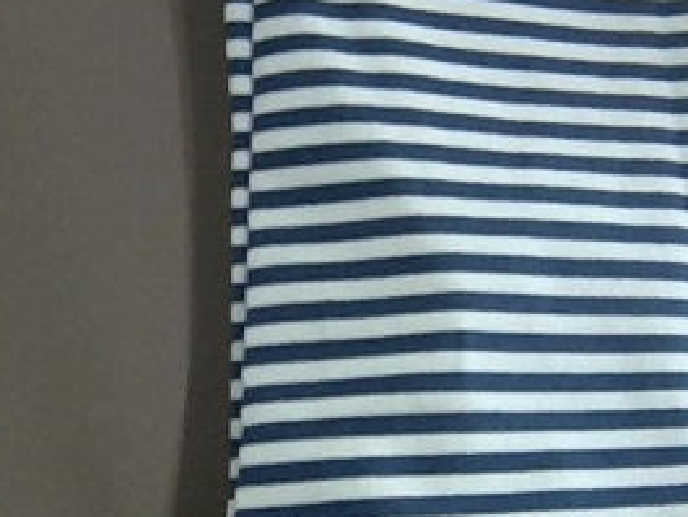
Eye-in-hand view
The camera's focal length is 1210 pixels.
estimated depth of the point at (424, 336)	19.7 cm
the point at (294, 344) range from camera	19.2 cm
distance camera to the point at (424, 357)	19.6 cm
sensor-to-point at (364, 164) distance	20.2 cm
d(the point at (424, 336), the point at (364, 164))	3.0 cm
